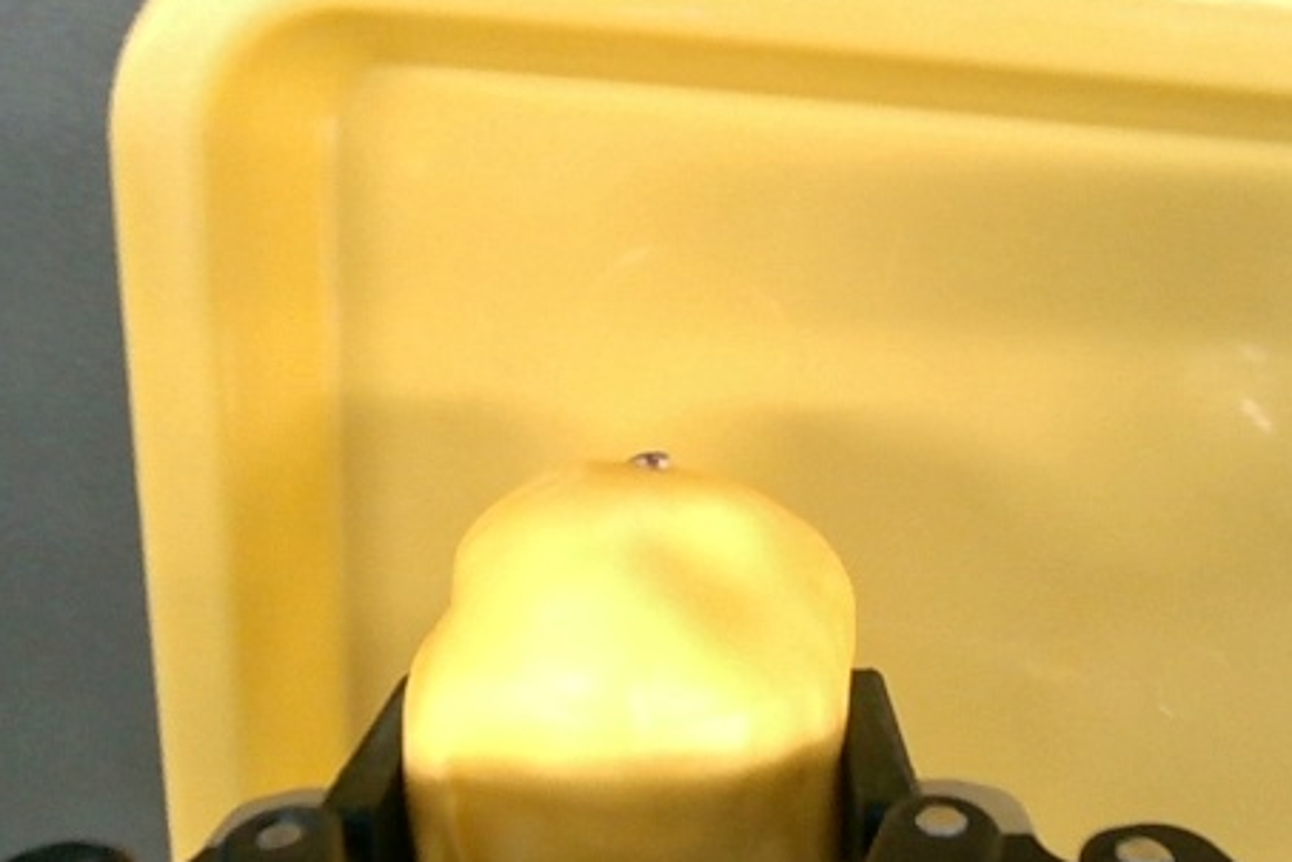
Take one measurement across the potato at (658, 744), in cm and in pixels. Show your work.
Physical span ≈ 5.4 cm
Edges: (403, 744), (842, 744)
Apparent span = 842 - 403 = 439 px
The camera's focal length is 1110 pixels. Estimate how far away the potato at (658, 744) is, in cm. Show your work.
Depth = focal length * physical span / apparent span = 1110 * 5.4 / 439 = 13.7 cm
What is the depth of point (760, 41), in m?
0.158
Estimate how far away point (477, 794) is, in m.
0.128
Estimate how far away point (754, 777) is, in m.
0.129
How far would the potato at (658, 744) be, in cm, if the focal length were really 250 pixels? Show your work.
Depth = focal length * physical span / apparent span = 250 * 5.4 / 439 = 3.1 cm
